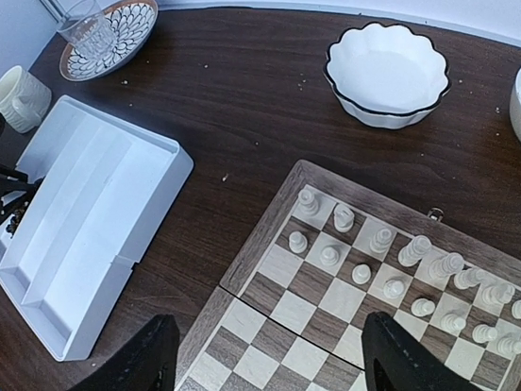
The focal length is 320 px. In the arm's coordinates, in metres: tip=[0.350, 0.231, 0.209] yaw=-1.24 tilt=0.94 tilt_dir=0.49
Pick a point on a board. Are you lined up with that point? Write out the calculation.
Board: pixel (311, 298)
Where the gripper would land, going straight down: (313, 326)
Gap right in the image ≈ -0.001 m
Gap up in the image ≈ 0.025 m
Image right, in the arm's axes = (cos(yaw), sin(yaw)) = (cos(-1.24), sin(-1.24)) = (0.325, -0.946)
Image up, in the arm's axes = (-sin(yaw), cos(yaw)) = (0.946, 0.325)
Move = gap right × image right + gap up × image up = -0.001 × (0.325, -0.946) + 0.025 × (0.946, 0.325) = (0.023, 0.009) m
Target = tip + move = (0.350, 0.231) + (0.023, 0.009) = (0.373, 0.240) m
Length of the move = √(0.023² + 0.009²) = 0.025 m
Lined up (within 0.02 m)? 0.025 ≥ 0.02, so no
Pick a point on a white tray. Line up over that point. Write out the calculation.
White tray: pixel (116, 174)
Where the gripper would land, going straight down: (313, 326)
Gap right in the image ≈ -0.236 m
Gap up in the image ≈ 0.175 m
Image right, in the arm's axes = (cos(yaw), sin(yaw)) = (cos(-1.24), sin(-1.24)) = (0.325, -0.946)
Image up, in the arm's axes = (-sin(yaw), cos(yaw)) = (0.946, 0.325)
Move = gap right × image right + gap up × image up = -0.236 × (0.325, -0.946) + 0.175 × (0.946, 0.325) = (0.089, 0.280) m
Target = tip + move = (0.350, 0.231) + (0.089, 0.280) = (0.439, 0.511) m
Length of the move = √(0.089² + 0.280²) = 0.294 m
Lined up already (within 0.02 m)? 0.294 ≥ 0.02, so no
